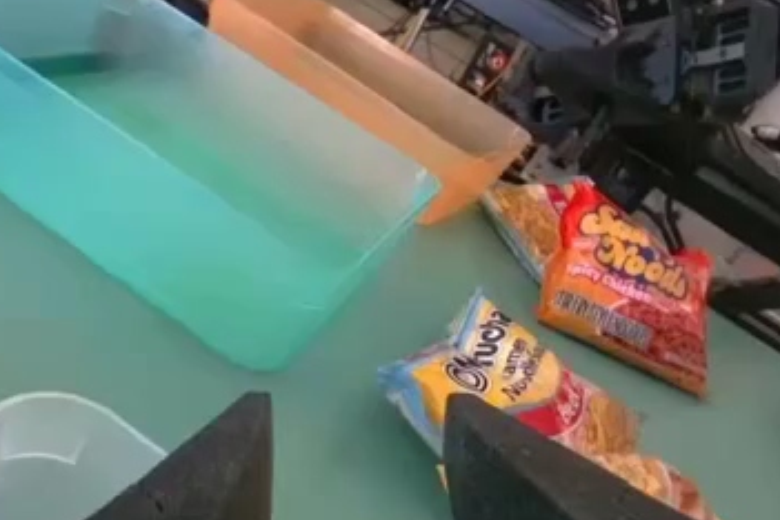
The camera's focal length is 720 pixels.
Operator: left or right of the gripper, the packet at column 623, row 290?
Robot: Pretty sure it's right.
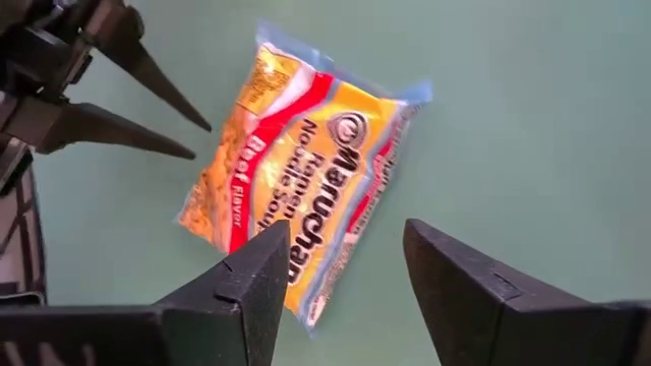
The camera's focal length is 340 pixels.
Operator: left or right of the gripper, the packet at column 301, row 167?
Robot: Pretty sure it's left.
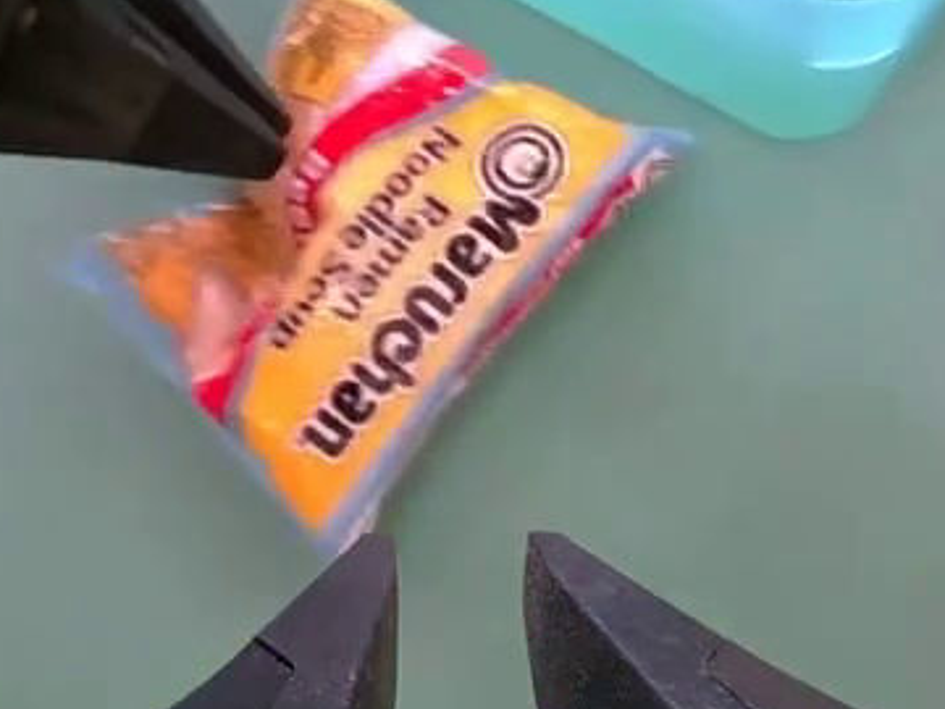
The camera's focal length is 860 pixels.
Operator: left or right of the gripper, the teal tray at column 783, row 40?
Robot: Pretty sure it's right.
